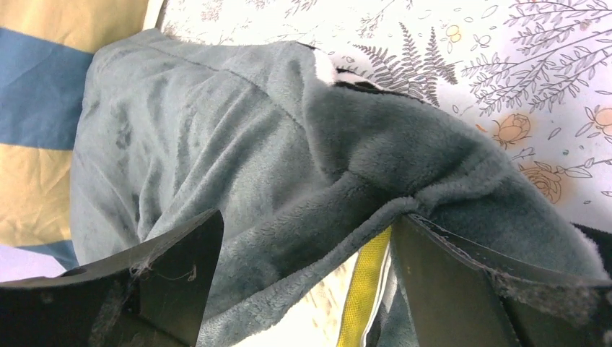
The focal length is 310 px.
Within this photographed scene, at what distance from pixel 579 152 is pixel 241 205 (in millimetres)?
206

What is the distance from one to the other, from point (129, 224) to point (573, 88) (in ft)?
1.358

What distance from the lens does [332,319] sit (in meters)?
0.192

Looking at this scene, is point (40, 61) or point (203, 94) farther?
point (40, 61)

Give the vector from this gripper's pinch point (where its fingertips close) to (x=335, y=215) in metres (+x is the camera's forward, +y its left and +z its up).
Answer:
(-0.002, -0.013, 0.000)

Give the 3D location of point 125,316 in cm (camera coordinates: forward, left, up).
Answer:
(7.2, 4.3, -3.2)

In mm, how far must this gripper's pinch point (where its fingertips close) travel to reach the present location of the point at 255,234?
30

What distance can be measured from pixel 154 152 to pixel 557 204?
1.154ft

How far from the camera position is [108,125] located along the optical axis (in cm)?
38.5

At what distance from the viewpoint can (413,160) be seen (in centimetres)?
13.3

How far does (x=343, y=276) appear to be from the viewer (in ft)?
0.630

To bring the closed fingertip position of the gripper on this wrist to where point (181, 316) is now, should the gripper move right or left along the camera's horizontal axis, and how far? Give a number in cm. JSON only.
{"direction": "left", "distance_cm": 4.1}

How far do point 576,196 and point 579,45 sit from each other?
0.292ft

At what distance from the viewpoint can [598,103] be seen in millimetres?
177

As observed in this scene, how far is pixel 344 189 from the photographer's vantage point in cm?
14.7

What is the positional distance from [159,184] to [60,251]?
42.2cm

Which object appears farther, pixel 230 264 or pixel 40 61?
pixel 40 61

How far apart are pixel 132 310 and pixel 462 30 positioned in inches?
9.95

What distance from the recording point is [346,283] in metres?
0.192

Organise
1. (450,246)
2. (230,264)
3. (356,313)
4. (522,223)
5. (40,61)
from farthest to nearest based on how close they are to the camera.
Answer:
(40,61)
(356,313)
(230,264)
(522,223)
(450,246)

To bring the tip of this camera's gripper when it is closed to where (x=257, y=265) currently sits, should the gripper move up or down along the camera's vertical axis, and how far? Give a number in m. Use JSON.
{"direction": "down", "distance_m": 0.026}

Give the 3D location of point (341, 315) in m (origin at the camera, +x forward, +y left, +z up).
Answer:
(0.193, -0.020, -0.086)

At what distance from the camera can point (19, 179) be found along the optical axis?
0.475m

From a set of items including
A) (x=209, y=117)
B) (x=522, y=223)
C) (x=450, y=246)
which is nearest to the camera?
(x=450, y=246)

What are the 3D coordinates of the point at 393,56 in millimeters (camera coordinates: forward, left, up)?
(253, -69, 99)

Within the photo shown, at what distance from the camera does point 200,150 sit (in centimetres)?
24.6

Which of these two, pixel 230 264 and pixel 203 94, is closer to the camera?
pixel 230 264
